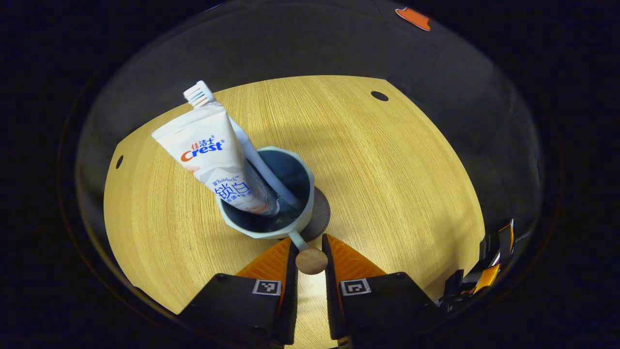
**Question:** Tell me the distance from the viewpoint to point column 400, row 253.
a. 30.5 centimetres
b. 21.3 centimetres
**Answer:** b

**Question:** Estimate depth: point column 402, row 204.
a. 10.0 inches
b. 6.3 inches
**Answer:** a

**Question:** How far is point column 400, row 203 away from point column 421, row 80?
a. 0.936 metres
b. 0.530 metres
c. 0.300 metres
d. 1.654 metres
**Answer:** b

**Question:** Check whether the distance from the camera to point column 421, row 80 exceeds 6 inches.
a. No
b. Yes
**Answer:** b

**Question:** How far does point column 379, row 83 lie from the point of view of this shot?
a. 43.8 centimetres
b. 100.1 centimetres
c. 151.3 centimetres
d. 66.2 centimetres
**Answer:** a

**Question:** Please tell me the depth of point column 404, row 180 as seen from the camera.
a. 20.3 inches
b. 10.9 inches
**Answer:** b

